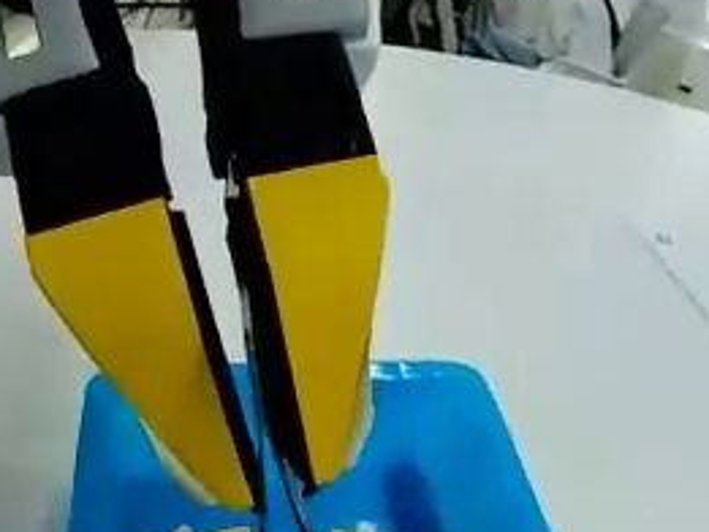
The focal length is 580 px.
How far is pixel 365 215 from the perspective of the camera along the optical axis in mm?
84

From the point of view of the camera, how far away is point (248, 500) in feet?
0.258

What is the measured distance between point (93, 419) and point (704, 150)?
0.814 m

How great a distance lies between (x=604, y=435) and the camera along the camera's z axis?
0.786 feet

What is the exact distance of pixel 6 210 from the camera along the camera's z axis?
30.3 centimetres

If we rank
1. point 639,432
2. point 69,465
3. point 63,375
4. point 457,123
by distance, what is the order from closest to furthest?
point 69,465, point 63,375, point 639,432, point 457,123

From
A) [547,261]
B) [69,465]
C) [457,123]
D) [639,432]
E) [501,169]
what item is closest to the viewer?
[69,465]

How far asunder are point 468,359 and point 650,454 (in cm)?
10.2

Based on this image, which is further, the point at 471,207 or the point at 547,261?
the point at 471,207

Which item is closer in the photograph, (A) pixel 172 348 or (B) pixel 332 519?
(A) pixel 172 348

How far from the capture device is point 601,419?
248mm

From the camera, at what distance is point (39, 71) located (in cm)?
7.4

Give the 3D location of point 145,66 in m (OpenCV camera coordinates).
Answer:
(-0.222, -0.218, 0.564)

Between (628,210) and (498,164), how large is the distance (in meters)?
0.121

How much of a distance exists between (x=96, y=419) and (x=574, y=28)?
88.37 inches

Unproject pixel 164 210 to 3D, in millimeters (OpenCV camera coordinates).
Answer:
(-26, -8, 76)

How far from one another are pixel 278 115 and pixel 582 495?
20.2cm

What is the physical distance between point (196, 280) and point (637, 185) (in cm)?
52.7

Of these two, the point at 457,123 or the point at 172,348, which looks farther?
the point at 457,123

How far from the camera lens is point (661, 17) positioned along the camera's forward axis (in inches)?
75.46

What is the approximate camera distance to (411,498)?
0.636 ft

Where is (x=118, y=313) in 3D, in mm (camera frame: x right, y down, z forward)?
(-32, 7, 74)

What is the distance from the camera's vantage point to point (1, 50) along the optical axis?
0.241 feet
